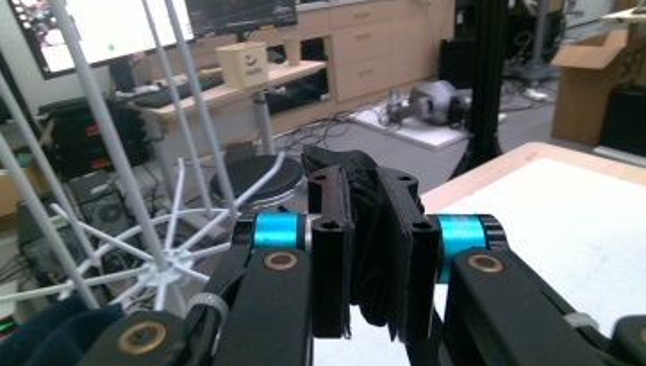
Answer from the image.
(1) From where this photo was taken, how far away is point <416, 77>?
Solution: about 10.9 ft
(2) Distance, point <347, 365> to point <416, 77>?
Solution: about 10.6 ft
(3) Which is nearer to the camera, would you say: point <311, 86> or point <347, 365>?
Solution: point <347, 365>
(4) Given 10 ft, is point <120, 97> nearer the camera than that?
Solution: yes
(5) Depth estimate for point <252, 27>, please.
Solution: about 5.9 ft
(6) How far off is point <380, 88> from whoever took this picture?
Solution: about 10.4 ft
